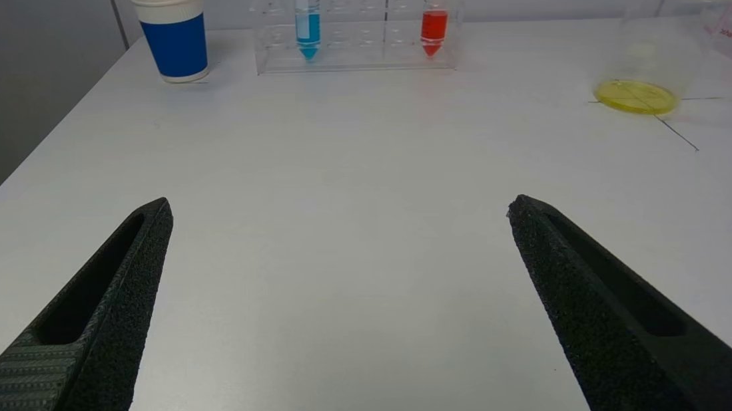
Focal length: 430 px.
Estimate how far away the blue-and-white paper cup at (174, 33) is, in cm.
47.4
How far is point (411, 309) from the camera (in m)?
0.259
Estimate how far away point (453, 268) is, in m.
0.282
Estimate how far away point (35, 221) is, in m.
0.339
